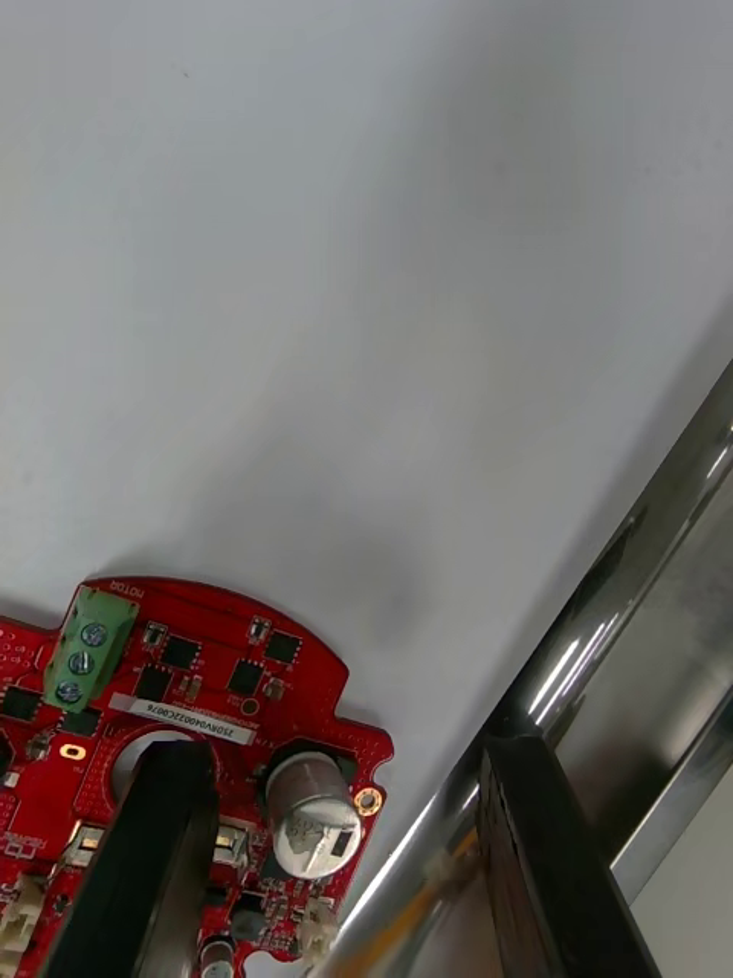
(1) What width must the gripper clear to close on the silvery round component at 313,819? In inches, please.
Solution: 0.6 in
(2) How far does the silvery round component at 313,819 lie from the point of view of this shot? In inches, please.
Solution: 4.0 in
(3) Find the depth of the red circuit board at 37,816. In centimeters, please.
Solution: 10.7 cm
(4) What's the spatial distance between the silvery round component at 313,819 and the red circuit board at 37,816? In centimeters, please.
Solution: 5.0 cm
